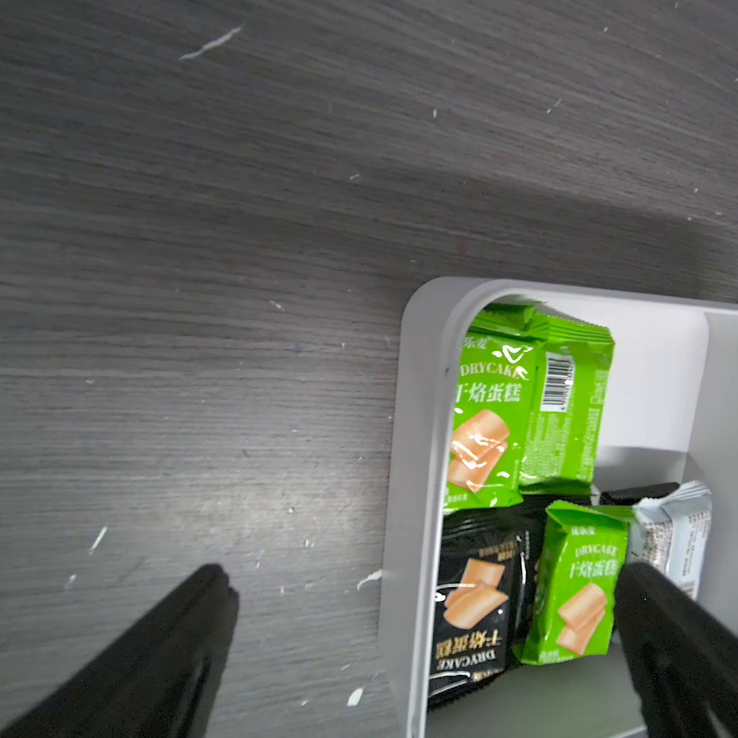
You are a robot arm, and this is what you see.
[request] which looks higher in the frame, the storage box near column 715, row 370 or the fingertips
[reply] The storage box near column 715, row 370 is higher in the frame.
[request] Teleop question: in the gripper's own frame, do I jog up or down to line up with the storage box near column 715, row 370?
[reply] Go down.
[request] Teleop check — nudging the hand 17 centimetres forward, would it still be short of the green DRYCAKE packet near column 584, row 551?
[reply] No
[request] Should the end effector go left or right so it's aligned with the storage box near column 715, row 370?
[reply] For the storage box near column 715, row 370, it's right.
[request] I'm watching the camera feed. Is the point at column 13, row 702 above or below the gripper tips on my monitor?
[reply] The point at column 13, row 702 appears below the gripper tips in the image.
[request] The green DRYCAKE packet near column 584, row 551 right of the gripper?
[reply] Yes
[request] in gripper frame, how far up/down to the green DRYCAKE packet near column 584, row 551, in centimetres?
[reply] Go 7.4 centimetres down.
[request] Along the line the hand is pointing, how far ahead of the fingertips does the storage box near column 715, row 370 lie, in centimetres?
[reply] 14.1 centimetres or so.
